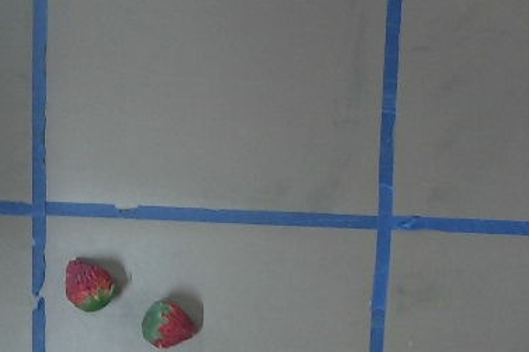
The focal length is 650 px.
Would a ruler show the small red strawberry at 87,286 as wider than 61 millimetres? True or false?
false

